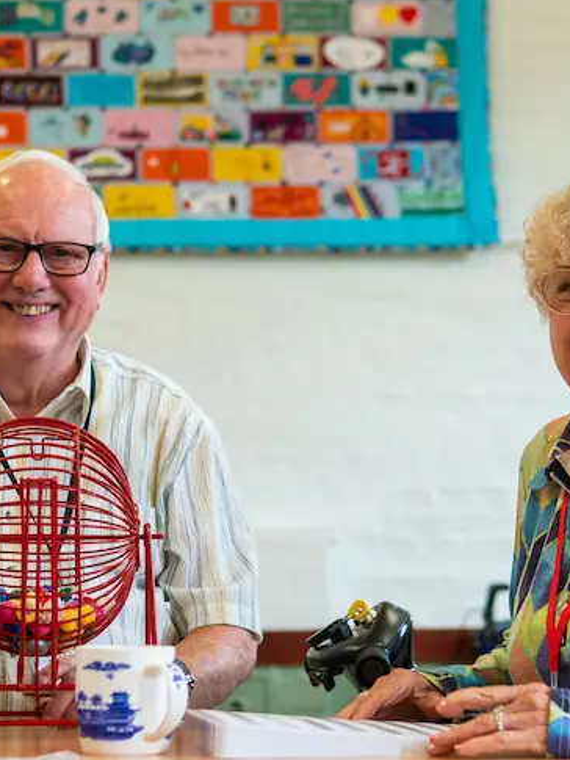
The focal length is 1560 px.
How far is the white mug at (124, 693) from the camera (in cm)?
149.9
